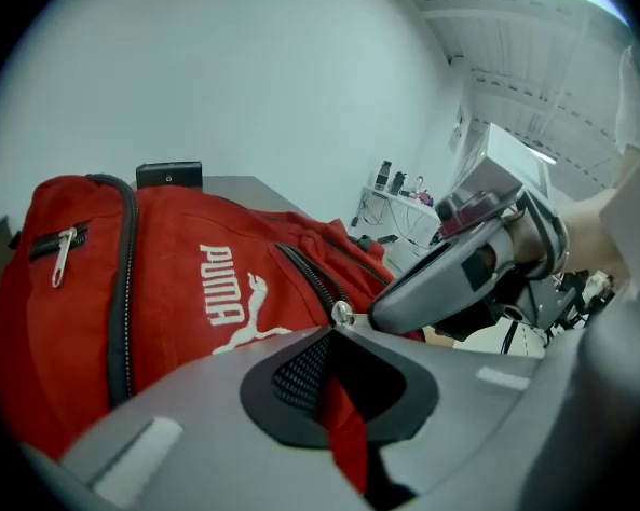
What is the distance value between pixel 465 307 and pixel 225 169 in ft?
3.046

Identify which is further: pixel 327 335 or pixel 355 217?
pixel 355 217

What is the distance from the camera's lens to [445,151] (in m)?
1.529

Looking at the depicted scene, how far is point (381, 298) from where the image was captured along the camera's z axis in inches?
4.28

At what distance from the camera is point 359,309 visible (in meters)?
0.201

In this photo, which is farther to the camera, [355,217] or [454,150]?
[454,150]

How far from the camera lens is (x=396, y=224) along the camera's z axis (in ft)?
5.611

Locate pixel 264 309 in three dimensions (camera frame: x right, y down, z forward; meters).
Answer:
(-0.042, 0.041, 0.118)

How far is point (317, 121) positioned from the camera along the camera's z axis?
0.785 meters

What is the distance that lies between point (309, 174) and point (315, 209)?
0.903 ft

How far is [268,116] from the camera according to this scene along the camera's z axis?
0.635 meters

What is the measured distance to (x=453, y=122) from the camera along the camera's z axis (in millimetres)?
1282

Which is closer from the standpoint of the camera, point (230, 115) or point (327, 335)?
point (327, 335)

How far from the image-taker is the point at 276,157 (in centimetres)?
79.4

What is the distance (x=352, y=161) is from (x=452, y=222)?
1.217 meters

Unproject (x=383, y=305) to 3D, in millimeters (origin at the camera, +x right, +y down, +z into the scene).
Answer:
(39, 31, 94)

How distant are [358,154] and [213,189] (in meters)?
1.064
